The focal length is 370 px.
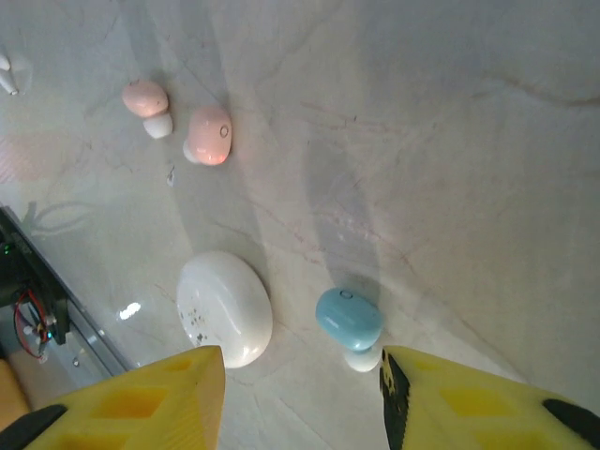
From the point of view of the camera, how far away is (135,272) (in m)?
0.228

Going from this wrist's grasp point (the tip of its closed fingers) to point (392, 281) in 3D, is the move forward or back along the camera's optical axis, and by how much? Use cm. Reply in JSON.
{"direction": "forward", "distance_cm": 1.8}

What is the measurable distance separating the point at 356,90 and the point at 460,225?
0.152 ft

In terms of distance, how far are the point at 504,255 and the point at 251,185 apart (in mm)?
88

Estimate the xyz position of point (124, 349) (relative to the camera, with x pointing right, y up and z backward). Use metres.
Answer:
(-0.129, -0.092, -0.275)

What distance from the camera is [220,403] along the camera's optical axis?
9.0cm

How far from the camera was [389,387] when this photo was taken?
0.275 feet

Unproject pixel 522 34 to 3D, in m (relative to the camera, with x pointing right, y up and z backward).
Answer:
(0.047, 0.040, -0.076)

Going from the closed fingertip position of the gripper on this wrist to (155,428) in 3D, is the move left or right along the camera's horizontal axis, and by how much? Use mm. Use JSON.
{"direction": "left", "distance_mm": 23}

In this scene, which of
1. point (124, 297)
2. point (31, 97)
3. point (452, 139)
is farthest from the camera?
point (31, 97)

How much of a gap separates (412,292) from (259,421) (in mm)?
115

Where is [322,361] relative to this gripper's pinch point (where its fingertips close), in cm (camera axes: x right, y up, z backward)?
(0.8, -1.6, -4.6)

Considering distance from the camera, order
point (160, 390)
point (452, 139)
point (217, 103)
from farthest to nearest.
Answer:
point (217, 103), point (452, 139), point (160, 390)

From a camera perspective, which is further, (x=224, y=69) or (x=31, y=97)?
(x=31, y=97)

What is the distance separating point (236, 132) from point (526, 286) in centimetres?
10.5

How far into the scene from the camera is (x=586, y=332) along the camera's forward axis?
0.081 m

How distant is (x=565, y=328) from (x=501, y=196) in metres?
0.033

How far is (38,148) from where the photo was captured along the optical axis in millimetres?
293

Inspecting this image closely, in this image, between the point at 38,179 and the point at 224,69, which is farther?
the point at 38,179

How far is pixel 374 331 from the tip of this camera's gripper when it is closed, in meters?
0.028

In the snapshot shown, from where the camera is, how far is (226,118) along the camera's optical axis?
0.134 metres

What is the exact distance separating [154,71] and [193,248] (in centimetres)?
8.3

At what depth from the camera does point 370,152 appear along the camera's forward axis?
10.5 centimetres

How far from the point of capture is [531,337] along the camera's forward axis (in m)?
0.089

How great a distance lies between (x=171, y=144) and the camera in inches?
6.65

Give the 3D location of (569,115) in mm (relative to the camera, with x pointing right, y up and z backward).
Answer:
(56, 22, -74)

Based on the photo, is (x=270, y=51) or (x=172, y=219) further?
(x=172, y=219)
